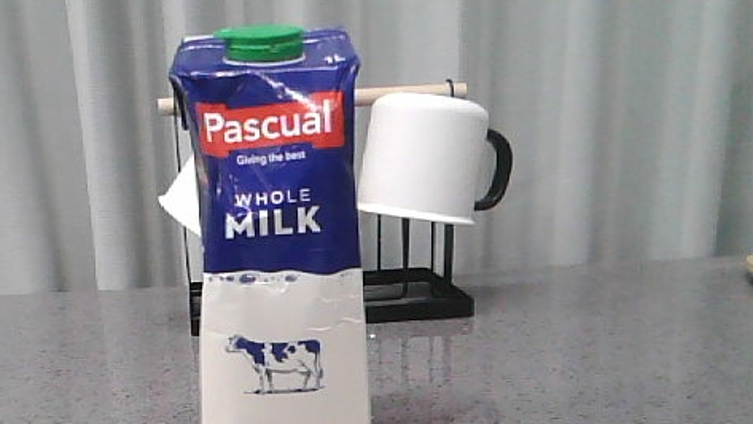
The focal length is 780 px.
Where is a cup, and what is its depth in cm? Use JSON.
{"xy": [425, 139], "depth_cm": 55.8}
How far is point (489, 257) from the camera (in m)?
0.807
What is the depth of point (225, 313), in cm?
31.2
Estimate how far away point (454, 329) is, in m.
0.605
